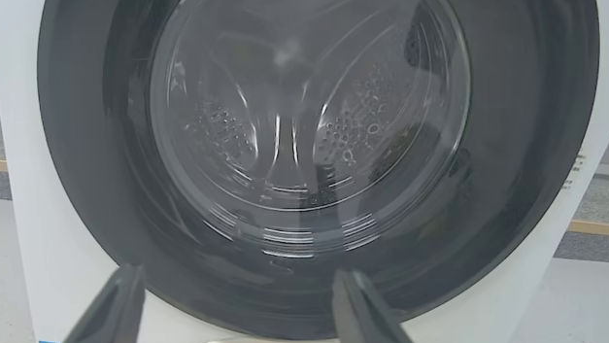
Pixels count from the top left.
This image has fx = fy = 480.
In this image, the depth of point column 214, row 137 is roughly 498 millimeters.
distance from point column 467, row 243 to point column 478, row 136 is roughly 109 millimeters
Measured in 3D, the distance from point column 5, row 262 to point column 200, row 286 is 702 millimeters.
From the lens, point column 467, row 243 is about 496 millimeters away.
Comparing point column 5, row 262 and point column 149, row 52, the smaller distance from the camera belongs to point column 149, row 52.
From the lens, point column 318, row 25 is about 451 millimeters away.
